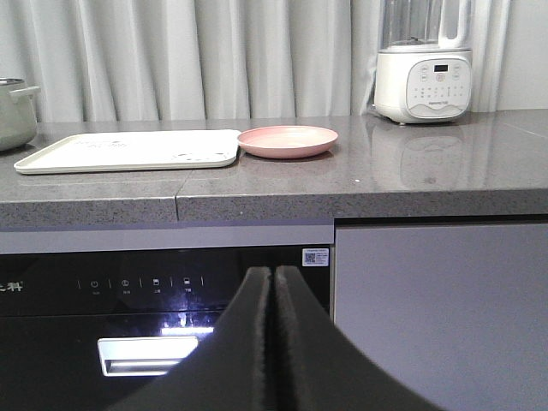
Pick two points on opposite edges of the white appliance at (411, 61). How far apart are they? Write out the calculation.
True size: about 21.1 cm
Edges: (378, 61), (470, 61)
Size in the image = 470 - 378 = 92 px
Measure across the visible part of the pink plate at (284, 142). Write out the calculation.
True size: about 19.1 cm
Edges: (239, 142), (334, 142)
Size in the image = 334 - 239 = 95 px
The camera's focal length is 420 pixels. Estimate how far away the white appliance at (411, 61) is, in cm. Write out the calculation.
Depth = focal length * true size / size in the image = 420 * 21.1 / 92 = 96.3 cm
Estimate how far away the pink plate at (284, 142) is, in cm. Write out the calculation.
Depth = focal length * true size / size in the image = 420 * 19.1 / 95 = 84.4 cm
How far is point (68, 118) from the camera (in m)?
1.223
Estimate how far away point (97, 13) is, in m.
1.131
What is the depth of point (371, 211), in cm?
60.8
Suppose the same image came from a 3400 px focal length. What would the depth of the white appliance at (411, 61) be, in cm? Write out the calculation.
Depth = focal length * true size / size in the image = 3400 * 21.1 / 92 = 779.8 cm
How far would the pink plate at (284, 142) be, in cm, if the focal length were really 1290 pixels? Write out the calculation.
Depth = focal length * true size / size in the image = 1290 * 19.1 / 95 = 259.4 cm
